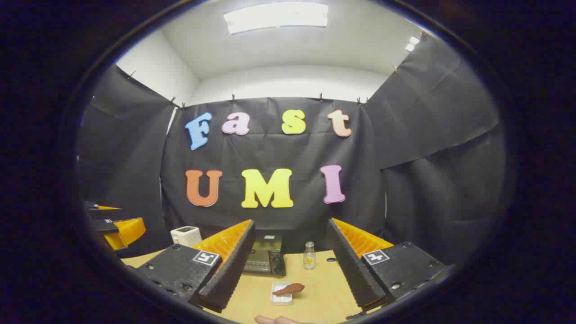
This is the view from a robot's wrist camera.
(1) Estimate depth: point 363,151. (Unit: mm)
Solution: Somewhere near 1081 millimeters.
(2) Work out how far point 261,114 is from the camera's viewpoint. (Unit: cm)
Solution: I'd estimate 114.2 centimeters.
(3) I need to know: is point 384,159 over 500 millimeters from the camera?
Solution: yes
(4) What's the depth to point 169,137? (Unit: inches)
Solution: Roughly 37.6 inches from the viewpoint.
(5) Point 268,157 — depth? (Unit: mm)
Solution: Depth: 1057 millimeters.
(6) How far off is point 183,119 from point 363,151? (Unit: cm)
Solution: Close to 166.2 centimeters.
